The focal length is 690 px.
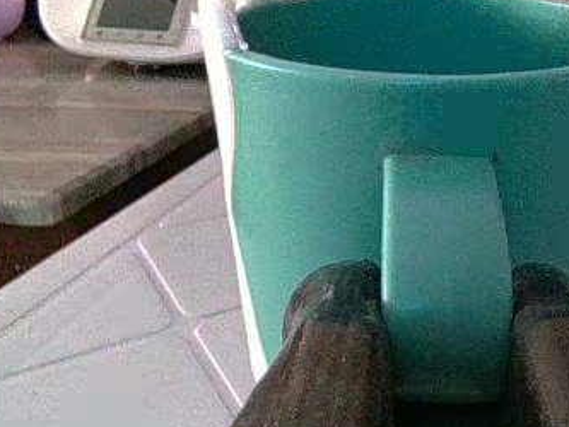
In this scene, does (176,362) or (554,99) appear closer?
(554,99)

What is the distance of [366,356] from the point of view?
0.229 ft

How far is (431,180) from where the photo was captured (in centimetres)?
9.1

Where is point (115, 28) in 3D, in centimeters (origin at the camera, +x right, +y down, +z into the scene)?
(-18.4, -20.5, 82.4)

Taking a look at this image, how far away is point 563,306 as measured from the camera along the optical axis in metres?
0.075

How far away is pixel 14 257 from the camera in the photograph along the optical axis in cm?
49.7

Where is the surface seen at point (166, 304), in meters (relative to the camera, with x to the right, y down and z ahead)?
(-0.052, 0.041, 0.317)

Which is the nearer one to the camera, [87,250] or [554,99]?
[554,99]

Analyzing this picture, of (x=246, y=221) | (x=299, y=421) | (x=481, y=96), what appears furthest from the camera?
(x=246, y=221)

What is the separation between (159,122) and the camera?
0.619m

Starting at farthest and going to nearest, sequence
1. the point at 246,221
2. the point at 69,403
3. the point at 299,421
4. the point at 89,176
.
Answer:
the point at 89,176, the point at 69,403, the point at 246,221, the point at 299,421

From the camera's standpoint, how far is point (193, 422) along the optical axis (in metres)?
0.236

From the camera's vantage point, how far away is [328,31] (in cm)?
17.3

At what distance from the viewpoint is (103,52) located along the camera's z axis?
81.8cm

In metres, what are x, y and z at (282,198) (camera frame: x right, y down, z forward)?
(0.000, -0.002, 0.112)

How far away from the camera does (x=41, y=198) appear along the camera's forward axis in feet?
1.505

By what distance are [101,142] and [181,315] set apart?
0.955ft

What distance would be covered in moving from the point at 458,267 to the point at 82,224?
1.418ft

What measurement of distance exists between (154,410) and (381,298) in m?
0.182

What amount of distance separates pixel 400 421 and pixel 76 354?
0.223 meters

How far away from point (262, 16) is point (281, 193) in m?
0.061

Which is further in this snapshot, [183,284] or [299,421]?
[183,284]

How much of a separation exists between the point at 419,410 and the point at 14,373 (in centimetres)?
22.5
